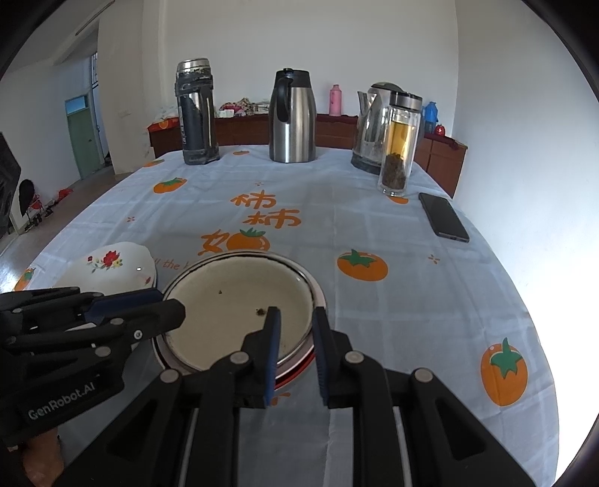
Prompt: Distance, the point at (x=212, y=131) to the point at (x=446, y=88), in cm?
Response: 263.9 cm

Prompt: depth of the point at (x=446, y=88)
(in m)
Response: 1.576 m

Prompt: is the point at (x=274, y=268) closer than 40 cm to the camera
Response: Yes

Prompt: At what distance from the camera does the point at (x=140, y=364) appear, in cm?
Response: 16.3 cm

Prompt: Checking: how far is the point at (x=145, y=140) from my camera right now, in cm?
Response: 253.9 cm

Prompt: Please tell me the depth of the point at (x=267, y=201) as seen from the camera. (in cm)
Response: 39.3 cm

